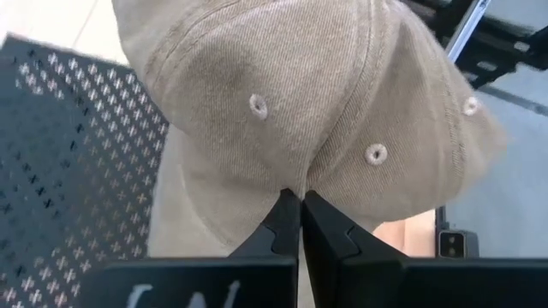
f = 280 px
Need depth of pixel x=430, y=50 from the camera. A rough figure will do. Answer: Looks like 11 cm.
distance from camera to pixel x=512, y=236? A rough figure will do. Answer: About 152 cm.
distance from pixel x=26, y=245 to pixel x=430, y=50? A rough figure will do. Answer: 28 cm or so.
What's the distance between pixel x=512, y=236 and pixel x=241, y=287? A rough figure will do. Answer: Around 203 cm, point to point.
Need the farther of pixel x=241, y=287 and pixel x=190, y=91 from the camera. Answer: Pixel x=190, y=91.
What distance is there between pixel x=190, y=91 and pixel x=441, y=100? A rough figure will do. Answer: I'd say 10 cm.
